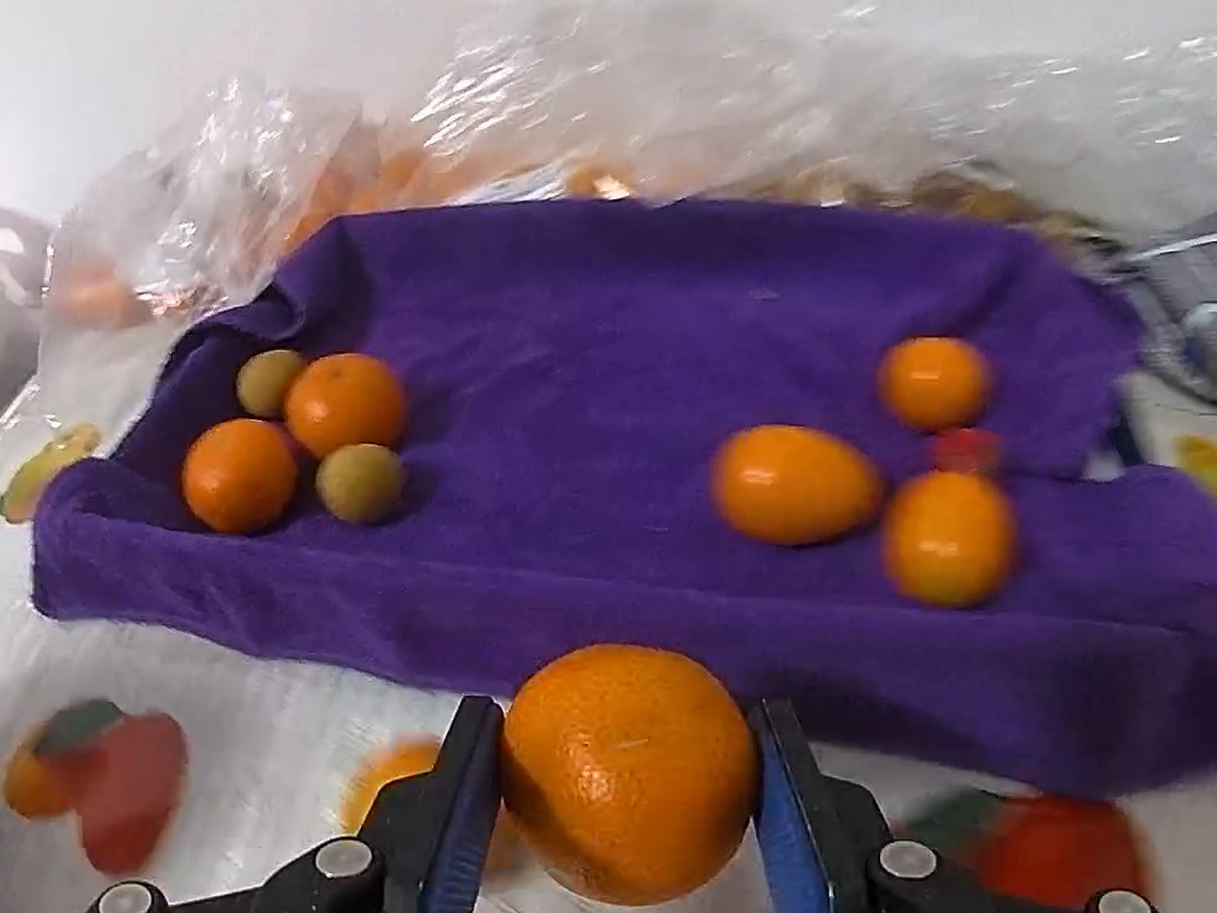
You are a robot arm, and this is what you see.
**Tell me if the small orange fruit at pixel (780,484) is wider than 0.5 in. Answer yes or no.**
yes

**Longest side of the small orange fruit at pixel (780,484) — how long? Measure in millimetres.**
about 47 mm

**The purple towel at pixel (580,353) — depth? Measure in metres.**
about 0.273 m

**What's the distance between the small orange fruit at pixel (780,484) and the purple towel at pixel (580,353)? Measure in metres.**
about 0.117 m

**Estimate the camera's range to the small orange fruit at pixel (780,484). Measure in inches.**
about 7.4 in

